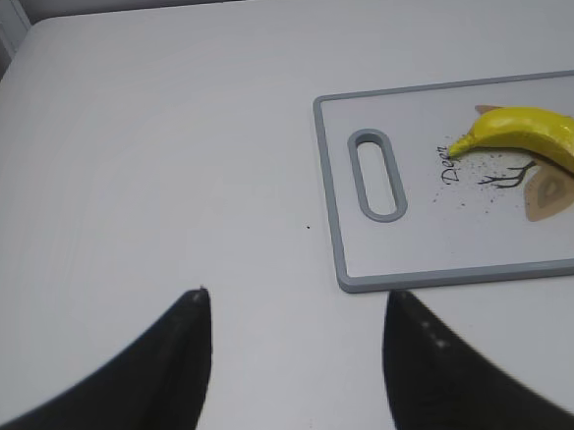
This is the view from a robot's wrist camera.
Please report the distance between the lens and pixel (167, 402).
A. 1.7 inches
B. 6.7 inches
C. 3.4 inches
C
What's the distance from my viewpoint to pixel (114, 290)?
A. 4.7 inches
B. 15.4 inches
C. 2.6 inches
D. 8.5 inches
B
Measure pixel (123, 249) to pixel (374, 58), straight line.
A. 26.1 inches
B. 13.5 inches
B
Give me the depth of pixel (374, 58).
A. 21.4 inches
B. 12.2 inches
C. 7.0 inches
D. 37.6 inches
A
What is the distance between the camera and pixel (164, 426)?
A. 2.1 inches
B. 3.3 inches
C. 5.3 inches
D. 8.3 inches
B
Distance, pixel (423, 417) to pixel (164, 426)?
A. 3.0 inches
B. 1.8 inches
B
